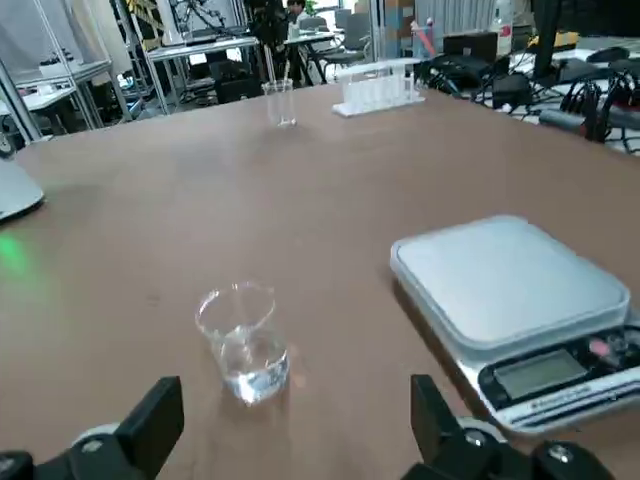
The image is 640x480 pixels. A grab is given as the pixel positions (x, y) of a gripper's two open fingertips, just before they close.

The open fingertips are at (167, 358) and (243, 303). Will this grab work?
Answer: No

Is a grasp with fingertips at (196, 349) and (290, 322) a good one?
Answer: Yes

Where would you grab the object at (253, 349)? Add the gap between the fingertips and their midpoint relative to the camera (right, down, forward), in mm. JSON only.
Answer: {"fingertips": [[191, 352], [292, 315]], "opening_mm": 78, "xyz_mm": [-58, 69, 290]}

